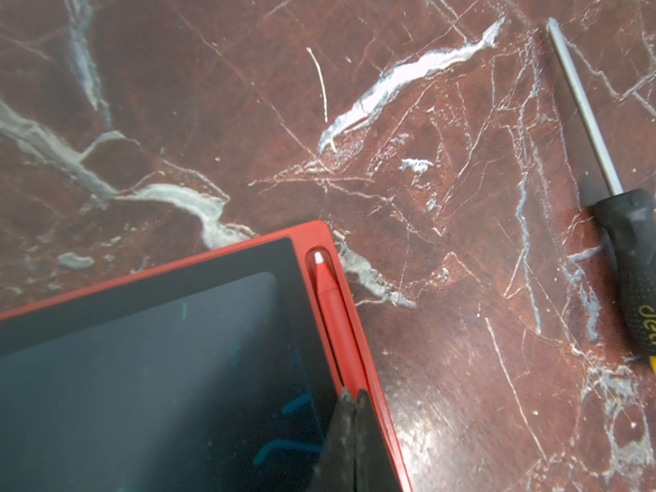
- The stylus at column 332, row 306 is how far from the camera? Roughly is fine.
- 10 cm
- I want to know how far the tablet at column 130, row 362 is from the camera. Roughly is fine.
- 10 cm
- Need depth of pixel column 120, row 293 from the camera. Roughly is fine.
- 10 cm
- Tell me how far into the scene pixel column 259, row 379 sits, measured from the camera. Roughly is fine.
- 10 cm
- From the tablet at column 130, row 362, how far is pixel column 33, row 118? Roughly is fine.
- 9 cm
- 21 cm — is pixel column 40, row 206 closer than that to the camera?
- yes
